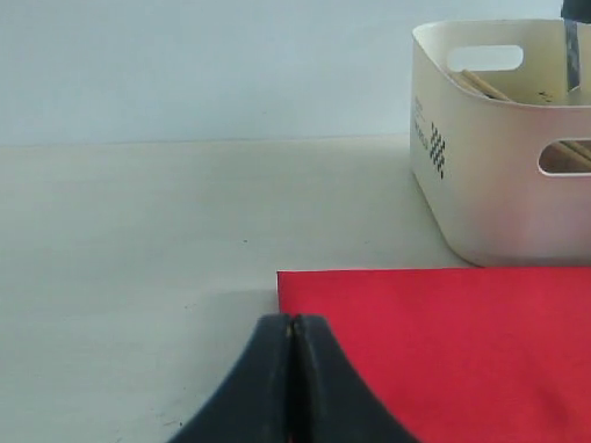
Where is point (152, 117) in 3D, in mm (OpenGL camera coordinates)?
(-173, 126, -688)

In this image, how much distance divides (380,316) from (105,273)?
22.8 cm

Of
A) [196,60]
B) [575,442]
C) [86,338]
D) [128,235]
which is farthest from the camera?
[196,60]

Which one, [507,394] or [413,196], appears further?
[413,196]

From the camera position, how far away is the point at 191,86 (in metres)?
0.669

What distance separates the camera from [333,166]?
632mm

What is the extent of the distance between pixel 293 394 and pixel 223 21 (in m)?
0.593

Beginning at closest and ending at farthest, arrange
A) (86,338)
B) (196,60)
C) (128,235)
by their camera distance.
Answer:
(86,338) → (128,235) → (196,60)

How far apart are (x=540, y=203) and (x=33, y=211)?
0.456 m

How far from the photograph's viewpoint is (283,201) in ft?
1.861

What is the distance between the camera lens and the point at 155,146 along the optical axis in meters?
0.690

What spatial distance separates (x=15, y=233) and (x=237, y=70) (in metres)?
0.298

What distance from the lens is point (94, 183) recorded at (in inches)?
23.95

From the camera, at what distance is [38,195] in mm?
588

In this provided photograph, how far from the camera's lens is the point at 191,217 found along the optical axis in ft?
1.781

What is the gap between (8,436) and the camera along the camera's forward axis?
33.7 cm

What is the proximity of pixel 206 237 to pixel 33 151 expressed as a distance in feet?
0.999

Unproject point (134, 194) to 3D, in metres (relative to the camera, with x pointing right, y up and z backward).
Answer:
(-0.166, 0.028, -0.586)

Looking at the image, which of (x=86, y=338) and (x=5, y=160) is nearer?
(x=86, y=338)

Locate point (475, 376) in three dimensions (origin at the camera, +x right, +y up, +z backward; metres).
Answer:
(0.108, -0.093, -0.349)

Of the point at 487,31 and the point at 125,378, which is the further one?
the point at 487,31

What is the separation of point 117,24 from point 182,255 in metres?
0.299

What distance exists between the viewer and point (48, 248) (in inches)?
19.84
